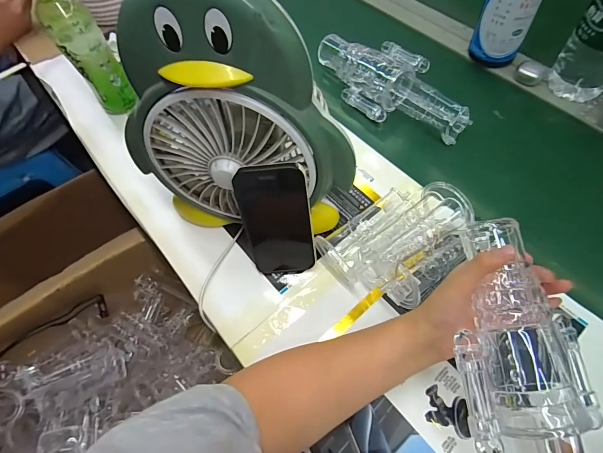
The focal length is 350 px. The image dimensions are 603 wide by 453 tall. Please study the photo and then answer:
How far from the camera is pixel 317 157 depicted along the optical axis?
0.368 m

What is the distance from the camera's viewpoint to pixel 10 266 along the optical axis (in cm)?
103.6

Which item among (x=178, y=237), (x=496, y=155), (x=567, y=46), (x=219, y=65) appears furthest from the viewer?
(x=496, y=155)

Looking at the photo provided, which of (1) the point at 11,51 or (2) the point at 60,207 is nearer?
(1) the point at 11,51

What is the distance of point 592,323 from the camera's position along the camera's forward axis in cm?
36.7

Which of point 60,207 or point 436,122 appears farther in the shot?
point 60,207

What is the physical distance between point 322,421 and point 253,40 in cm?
33.5

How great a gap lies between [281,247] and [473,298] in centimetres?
26.5

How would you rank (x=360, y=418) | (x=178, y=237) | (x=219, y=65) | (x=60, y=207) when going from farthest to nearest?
(x=60, y=207) → (x=178, y=237) → (x=360, y=418) → (x=219, y=65)

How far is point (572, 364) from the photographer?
282mm

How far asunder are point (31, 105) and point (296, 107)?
3.124 feet

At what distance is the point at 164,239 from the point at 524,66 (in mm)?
679

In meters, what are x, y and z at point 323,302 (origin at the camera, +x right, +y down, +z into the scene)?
(0.029, 0.095, 0.430)

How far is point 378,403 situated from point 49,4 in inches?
25.96

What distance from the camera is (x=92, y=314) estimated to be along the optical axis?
67.1 cm

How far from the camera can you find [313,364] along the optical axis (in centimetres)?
33.1

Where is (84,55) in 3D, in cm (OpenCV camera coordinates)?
(-32.0, -25.4, 54.4)

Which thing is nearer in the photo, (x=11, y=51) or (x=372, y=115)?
(x=372, y=115)

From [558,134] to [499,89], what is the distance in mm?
139

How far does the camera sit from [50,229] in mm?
1055

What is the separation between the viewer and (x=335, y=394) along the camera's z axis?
32.2 centimetres

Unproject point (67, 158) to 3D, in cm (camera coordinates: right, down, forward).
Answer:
(-68.7, -20.2, 108.7)

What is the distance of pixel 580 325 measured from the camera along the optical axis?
37.4 centimetres
